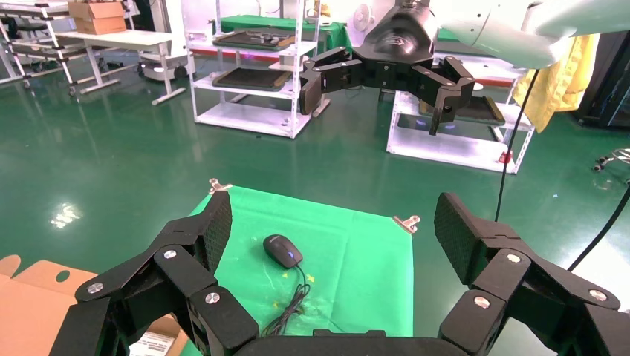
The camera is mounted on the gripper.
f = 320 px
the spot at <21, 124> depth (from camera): 8.3 feet
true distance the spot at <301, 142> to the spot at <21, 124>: 7.3 feet
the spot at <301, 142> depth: 8.4 feet
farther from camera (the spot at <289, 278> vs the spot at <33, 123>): the spot at <33, 123>
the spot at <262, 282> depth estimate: 2.3 feet
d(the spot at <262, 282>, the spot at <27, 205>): 5.9 feet
